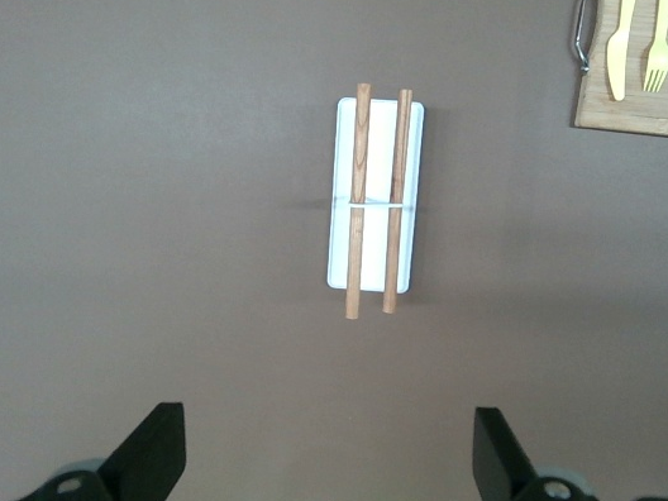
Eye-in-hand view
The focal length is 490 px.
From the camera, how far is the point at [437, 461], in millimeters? 686
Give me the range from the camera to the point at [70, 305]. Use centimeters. 69.1
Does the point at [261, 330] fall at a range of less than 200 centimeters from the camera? Yes.
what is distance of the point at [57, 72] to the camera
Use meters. 0.637
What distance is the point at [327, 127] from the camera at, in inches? 24.4
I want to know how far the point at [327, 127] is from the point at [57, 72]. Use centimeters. 35.0
